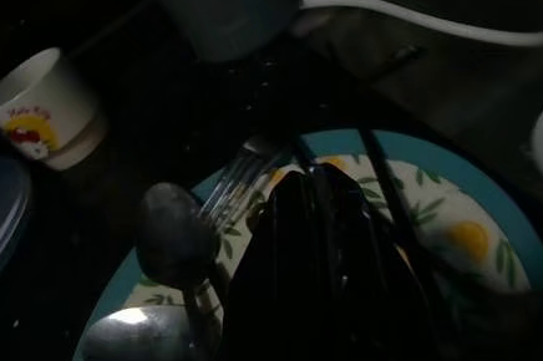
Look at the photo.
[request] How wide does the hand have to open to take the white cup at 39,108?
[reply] I'd say 7.4 cm.
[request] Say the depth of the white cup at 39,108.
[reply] Approximately 40.2 cm.
